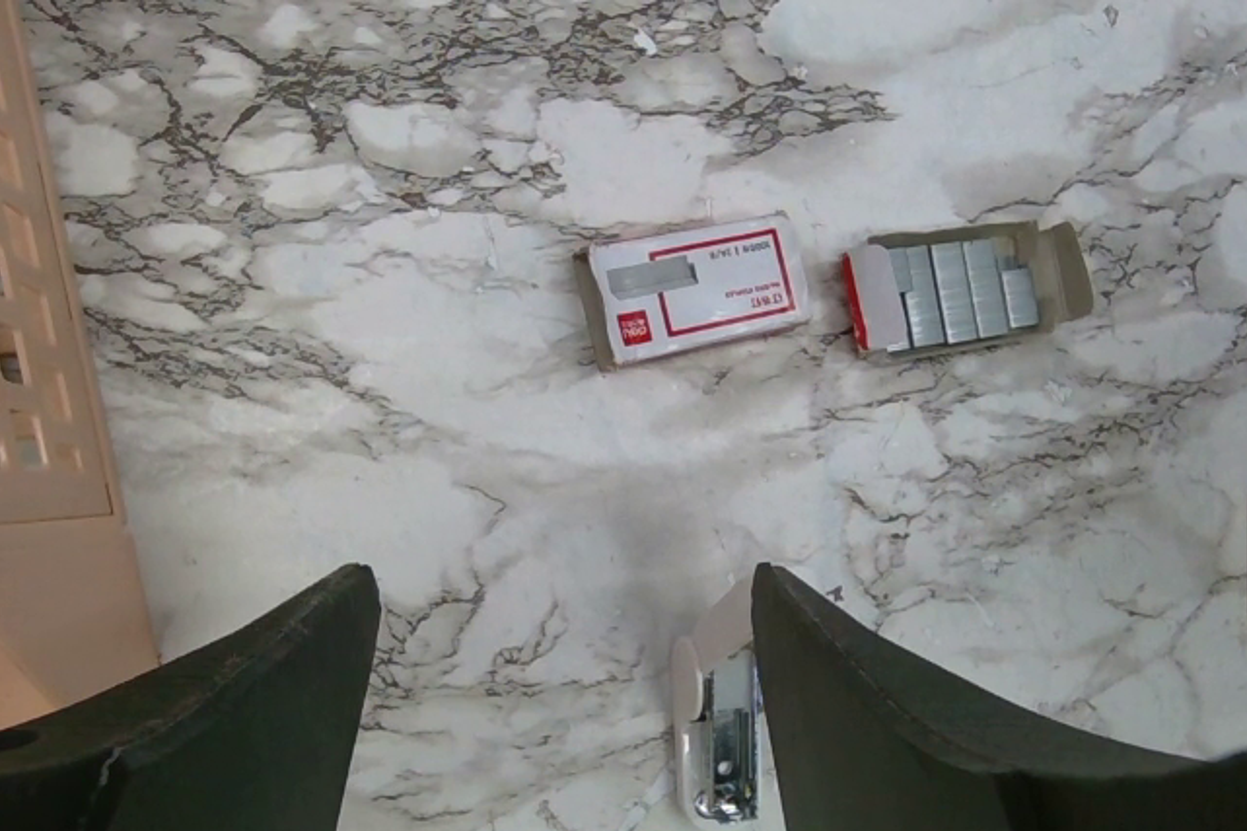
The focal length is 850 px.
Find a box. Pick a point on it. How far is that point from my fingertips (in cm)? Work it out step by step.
Where the fingertips would meet: at (561, 584), depth ≈ 14.9 cm
Box: at (701, 287), depth ≈ 26.3 cm
Forward = object depth − fingertip depth = 26.3 − 14.9 = 11.4 cm
Right of the fingertips ≈ 3.8 cm
Down from the fingertips ≈ -7.8 cm
Total distance = √(forward² + right² + down²) = √(11.4² + 3.8² + (-7.8)²) = 14.3 cm
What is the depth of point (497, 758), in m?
0.26
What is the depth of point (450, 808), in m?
0.26
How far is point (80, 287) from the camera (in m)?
0.24
